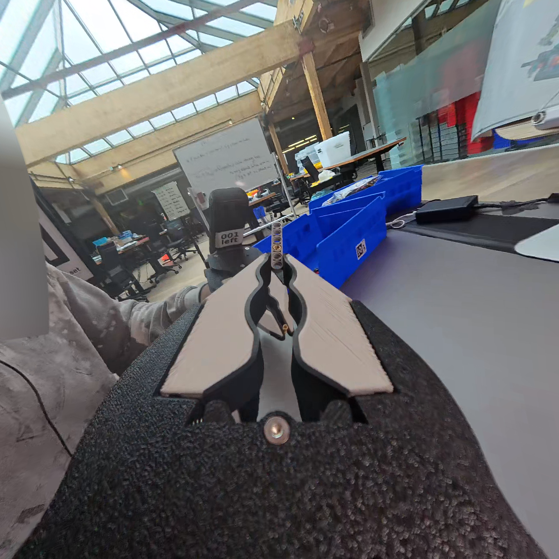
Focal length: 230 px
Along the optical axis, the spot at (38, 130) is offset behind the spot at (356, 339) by 4018 mm.
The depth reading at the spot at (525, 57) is 287 mm.
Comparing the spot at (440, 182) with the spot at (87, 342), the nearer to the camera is the spot at (87, 342).
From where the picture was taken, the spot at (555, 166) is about 2316 mm away.
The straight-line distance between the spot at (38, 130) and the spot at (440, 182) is 6682 mm.
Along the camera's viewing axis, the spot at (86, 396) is 276 mm out.
